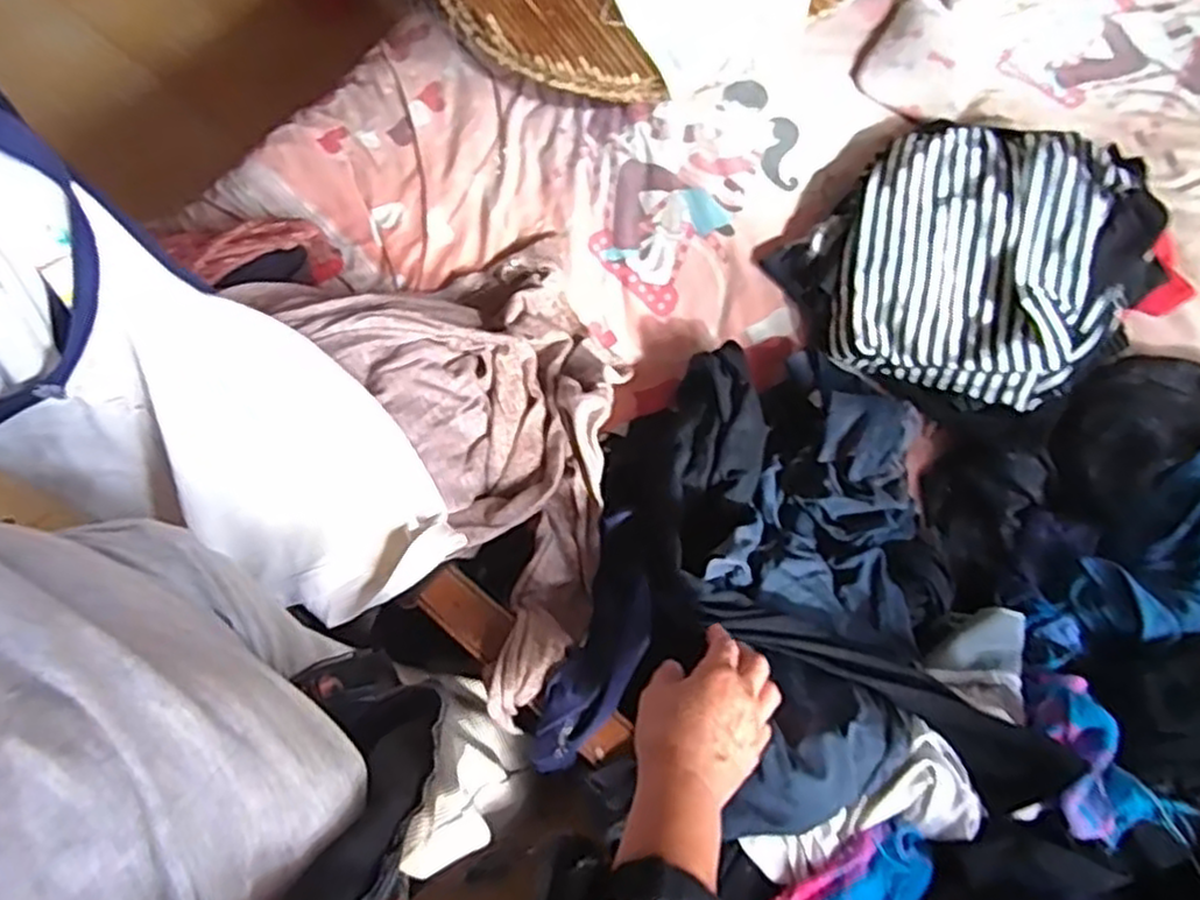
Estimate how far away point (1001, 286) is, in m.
0.760
